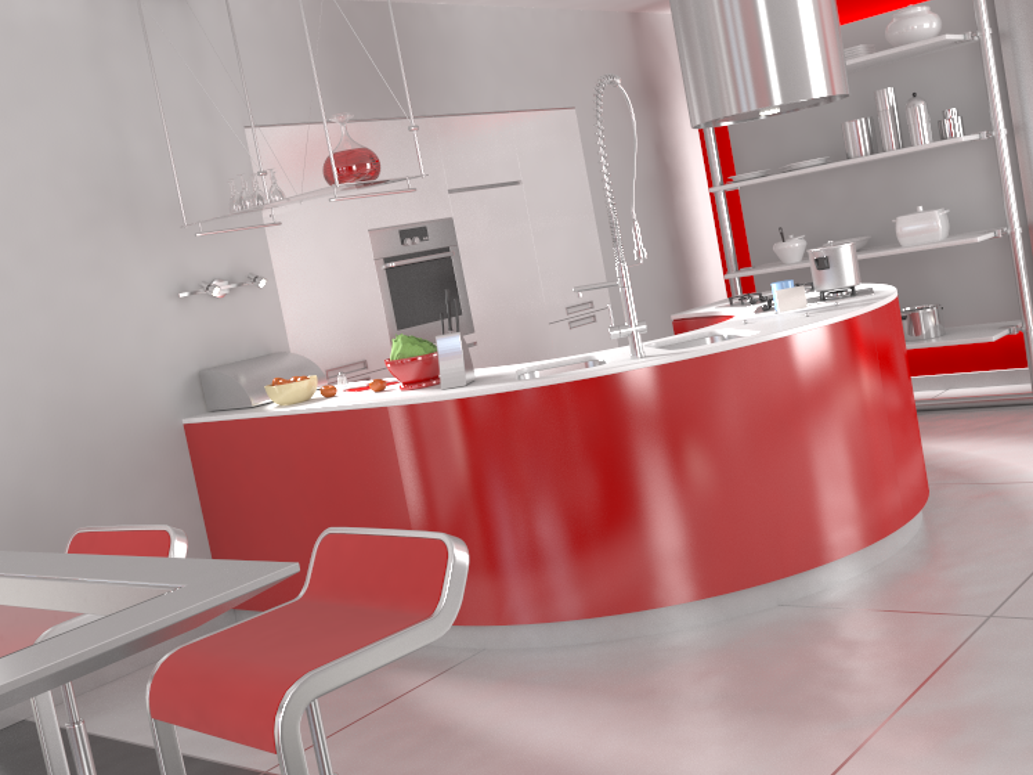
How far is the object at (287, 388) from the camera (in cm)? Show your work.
Edges: (265, 390), (317, 386)
Real size ≈ 20.0 cm
Size in pixels = √((317 - 265)² + (390 - 386)²) = 52 px
Focal length ≈ 1230 px
Depth = focal length · real size / size in pixels = 1230 · 20.0 / 52 = 473.1 cm
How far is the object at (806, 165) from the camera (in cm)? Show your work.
Edges: (783, 169), (830, 159)
Real size ≈ 26.8 cm
Size in pixels = √((830 - 783)² + (169 - 159)²) = 48 px
Depth = focal length · real size / size in pixels = 1230 · 26.8 / 48 = 686.8 cm
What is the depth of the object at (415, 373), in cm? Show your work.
Edges: (385, 366), (438, 357)
Real size ≈ 19.3 cm
Size in pixels = √((438 - 385)² + (366 - 357)²) = 54 px
Depth = focal length · real size / size in pixels = 1230 · 19.3 / 54 = 439.6 cm
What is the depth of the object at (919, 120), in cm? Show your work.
Edges: (915, 94), (923, 146)
Real size ≈ 26.9 cm
Size in pixels = √((923 - 915)² + (146 - 94)²) = 53 px
Depth = focal length · real size / size in pixels = 1230 · 26.9 / 53 = 624.3 cm
